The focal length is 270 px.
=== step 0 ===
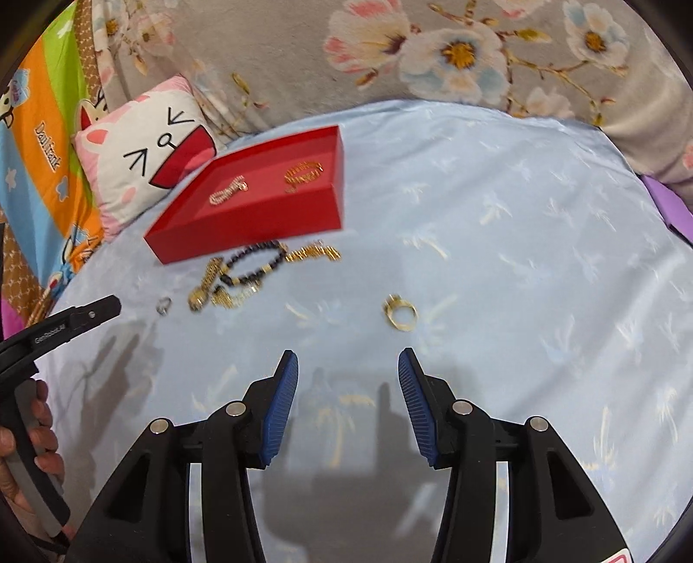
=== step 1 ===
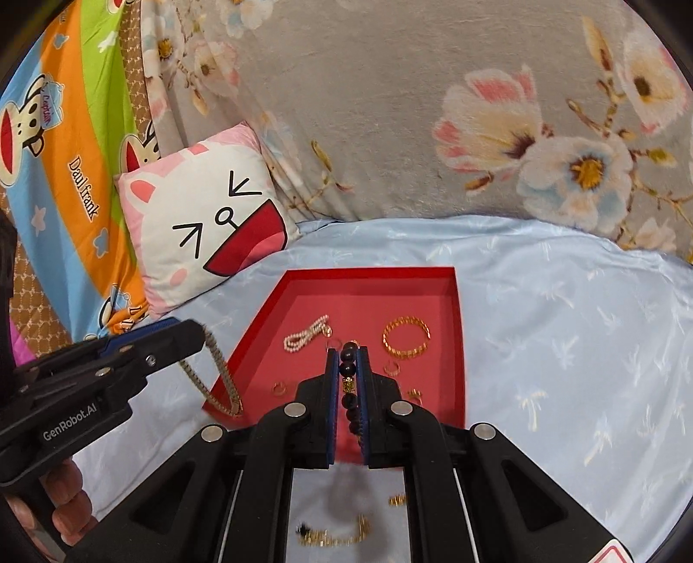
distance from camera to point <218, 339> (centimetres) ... 37.3
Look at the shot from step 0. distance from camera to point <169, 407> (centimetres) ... 16.0
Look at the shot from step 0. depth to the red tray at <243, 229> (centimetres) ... 25.5
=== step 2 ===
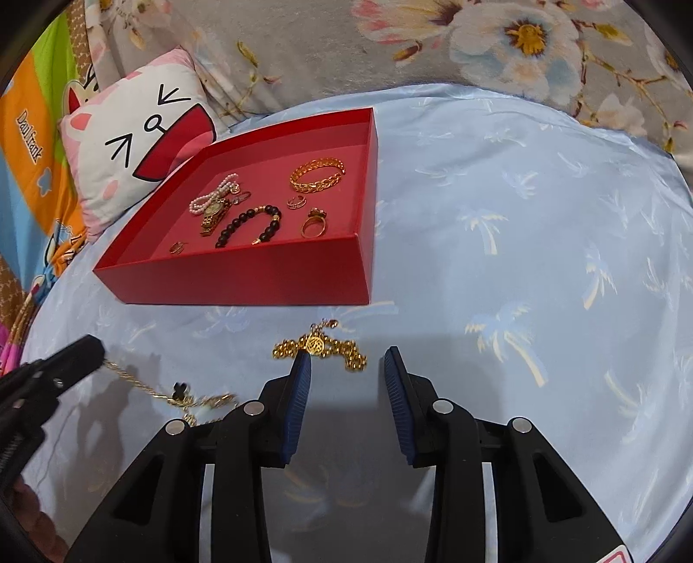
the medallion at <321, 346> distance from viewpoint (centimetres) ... 13.9
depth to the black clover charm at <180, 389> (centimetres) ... 13.3
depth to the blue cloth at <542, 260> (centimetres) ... 14.6
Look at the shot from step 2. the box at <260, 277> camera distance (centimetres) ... 14.0
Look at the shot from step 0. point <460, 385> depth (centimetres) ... 14.2
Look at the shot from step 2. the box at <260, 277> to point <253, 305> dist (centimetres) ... 3.1
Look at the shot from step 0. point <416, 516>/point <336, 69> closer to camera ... point <416, 516>
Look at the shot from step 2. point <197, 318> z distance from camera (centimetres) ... 16.7
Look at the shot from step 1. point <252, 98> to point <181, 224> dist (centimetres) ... 29.9
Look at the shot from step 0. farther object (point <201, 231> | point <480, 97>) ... point <480, 97>
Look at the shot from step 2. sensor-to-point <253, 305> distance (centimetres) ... 16.3
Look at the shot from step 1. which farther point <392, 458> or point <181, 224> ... point <181, 224>
